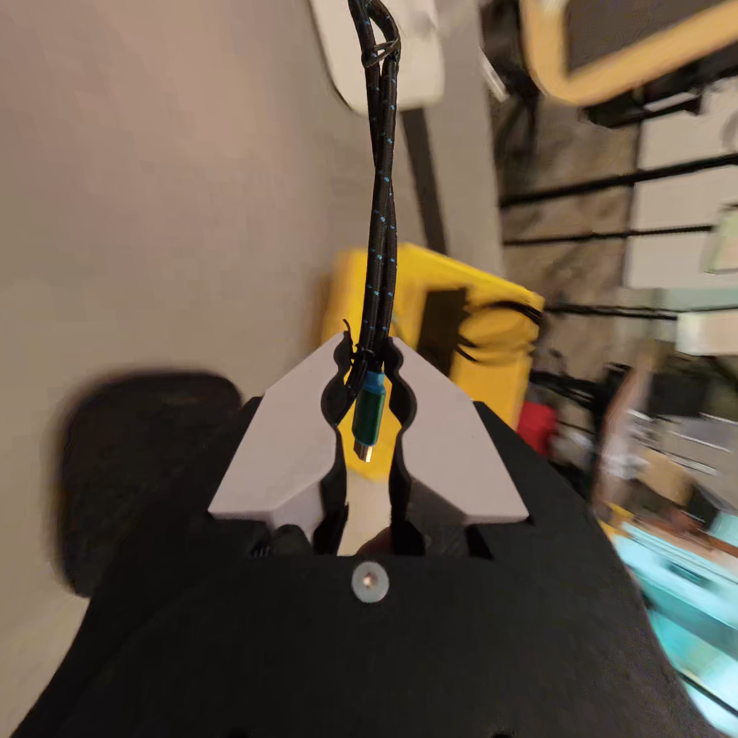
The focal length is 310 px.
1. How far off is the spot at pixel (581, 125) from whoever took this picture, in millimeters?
approx. 2294 millimeters
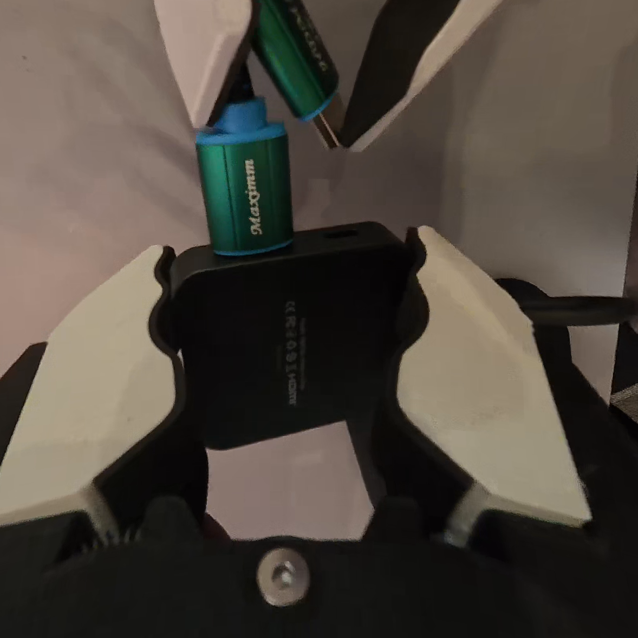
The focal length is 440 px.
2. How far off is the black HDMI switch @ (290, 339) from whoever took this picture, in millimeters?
approx. 113 millimeters
